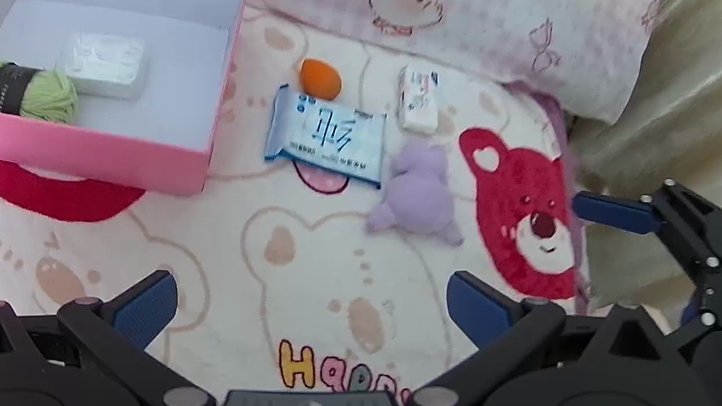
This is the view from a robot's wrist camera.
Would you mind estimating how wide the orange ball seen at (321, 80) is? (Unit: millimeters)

about 45 mm

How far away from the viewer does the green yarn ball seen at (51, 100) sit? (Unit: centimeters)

about 30.9 cm

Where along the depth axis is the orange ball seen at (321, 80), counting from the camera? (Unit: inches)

about 17.2 in

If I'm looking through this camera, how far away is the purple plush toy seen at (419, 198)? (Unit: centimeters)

about 41.6 cm

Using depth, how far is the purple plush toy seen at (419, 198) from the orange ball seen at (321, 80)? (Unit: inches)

about 6.2 in

